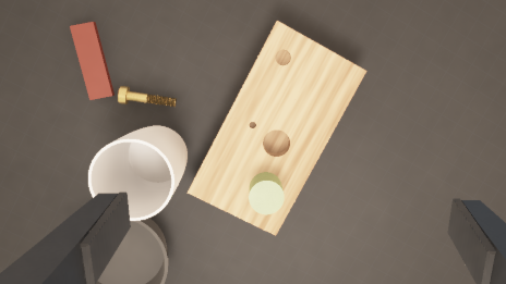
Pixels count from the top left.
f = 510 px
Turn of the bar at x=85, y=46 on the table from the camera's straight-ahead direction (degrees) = 13
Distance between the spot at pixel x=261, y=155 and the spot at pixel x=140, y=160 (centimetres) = 11.4
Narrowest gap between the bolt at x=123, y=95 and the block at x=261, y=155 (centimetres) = 4.3
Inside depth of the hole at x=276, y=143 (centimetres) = 1.8
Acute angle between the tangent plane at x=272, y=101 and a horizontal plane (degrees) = 0
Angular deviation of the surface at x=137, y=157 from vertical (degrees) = 90
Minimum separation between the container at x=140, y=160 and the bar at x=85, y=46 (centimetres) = 3.6
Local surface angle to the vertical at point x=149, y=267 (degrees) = 90
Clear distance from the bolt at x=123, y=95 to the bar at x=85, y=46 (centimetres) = 0.6
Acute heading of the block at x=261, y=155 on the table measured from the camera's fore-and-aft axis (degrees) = 26
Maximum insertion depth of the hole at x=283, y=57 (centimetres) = 0.7
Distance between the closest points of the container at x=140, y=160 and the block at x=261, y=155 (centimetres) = 0.9
